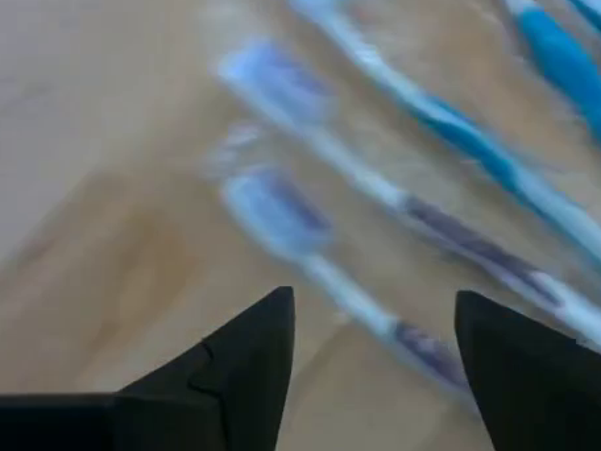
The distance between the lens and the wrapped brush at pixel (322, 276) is 19.8cm.
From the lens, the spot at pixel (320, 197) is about 19.6cm away.
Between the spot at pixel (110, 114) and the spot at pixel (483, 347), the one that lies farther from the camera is the spot at pixel (110, 114).
